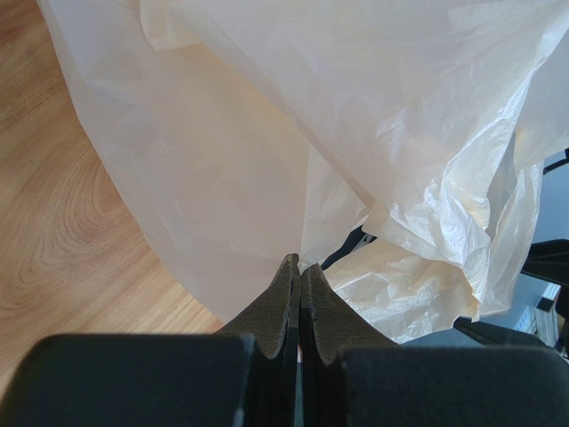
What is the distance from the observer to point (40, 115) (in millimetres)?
202

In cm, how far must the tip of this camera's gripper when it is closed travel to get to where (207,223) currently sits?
8.3

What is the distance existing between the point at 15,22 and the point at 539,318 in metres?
0.938

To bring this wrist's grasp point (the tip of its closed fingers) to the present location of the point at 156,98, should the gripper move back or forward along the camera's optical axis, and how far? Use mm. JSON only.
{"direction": "forward", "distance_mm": 67}

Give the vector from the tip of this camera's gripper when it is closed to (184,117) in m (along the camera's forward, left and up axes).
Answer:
(0.065, 0.061, 0.073)

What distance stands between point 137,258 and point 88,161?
0.068 m

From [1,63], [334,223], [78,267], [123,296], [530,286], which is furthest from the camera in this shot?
[530,286]

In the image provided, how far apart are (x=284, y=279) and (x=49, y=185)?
0.164 m

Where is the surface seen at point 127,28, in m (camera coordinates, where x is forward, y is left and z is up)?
(0.207, 0.083, 0.098)

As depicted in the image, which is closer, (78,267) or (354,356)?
(354,356)

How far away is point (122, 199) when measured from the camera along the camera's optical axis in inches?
9.27

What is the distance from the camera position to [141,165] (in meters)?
0.225

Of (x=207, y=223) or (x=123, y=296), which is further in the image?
(x=123, y=296)

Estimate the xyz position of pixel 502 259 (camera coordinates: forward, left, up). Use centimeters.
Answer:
(25.8, -15.1, -3.2)

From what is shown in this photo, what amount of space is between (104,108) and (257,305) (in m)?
0.170

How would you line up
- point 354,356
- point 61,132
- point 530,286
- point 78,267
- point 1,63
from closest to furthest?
point 354,356, point 1,63, point 61,132, point 78,267, point 530,286

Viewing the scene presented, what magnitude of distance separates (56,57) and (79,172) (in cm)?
6.0

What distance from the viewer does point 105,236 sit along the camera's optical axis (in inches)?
9.26

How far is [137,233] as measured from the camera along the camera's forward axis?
0.808ft

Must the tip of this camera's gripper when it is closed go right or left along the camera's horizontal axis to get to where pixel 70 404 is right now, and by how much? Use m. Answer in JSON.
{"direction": "left", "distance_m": 0.023}

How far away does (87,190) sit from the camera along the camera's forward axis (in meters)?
0.223

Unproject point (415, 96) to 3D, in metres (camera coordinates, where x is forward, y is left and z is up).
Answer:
(0.138, -0.048, 0.043)

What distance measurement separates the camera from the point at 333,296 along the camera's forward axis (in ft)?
0.325

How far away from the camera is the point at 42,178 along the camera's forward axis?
0.209 m

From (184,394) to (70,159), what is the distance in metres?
0.219

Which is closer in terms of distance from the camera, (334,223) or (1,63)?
(334,223)

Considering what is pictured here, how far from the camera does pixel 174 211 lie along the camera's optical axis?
0.225 meters
